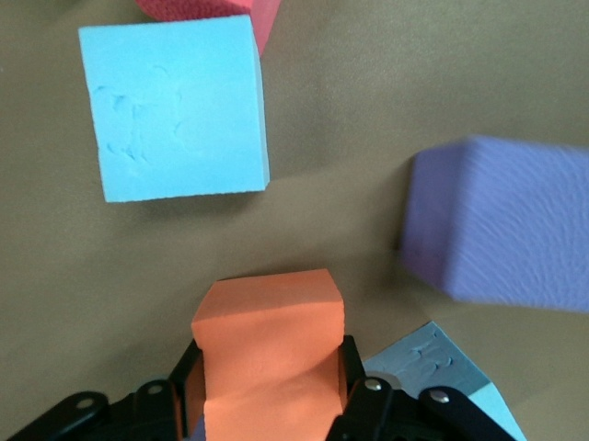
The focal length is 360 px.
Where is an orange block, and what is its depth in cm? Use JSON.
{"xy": [269, 331], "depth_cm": 14.2}
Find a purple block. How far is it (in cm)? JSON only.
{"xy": [495, 233], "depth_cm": 13.7}
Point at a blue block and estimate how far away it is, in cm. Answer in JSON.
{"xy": [175, 87], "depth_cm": 12.6}
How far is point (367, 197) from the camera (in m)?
0.193
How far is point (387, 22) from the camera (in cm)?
18.0
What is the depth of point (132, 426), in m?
0.091
